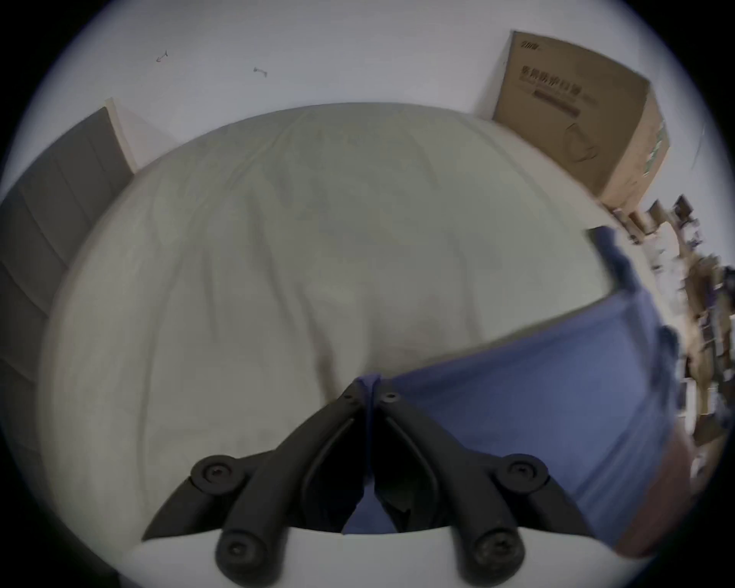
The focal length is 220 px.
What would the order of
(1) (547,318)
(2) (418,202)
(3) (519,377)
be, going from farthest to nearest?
1. (2) (418,202)
2. (1) (547,318)
3. (3) (519,377)

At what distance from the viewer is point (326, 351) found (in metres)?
0.128

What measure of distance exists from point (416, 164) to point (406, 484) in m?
0.323

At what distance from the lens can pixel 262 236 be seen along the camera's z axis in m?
0.176

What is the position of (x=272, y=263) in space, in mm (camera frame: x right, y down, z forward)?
(-75, -24, 160)

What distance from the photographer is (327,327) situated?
0.136 metres

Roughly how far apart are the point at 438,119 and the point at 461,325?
0.605 metres

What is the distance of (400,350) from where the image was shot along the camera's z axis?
13.0 centimetres

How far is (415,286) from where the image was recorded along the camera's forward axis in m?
0.155

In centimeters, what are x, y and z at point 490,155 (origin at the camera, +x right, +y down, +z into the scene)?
(24.1, -27.3, 32.6)

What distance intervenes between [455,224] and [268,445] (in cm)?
23.1

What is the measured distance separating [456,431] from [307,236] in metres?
0.182

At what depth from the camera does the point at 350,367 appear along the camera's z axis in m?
0.123

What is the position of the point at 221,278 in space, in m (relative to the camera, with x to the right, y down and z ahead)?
(-0.120, -0.014, 0.152)

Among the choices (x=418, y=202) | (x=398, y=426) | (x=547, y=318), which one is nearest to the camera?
(x=398, y=426)

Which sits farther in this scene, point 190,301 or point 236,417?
point 190,301

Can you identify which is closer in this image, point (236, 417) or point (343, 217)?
point (236, 417)

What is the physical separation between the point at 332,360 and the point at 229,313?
83 mm

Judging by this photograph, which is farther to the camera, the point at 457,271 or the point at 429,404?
the point at 457,271

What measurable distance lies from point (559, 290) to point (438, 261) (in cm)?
13.5

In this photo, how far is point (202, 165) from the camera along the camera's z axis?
0.285m

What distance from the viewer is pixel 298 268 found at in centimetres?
15.9

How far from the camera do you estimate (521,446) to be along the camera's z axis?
96 mm
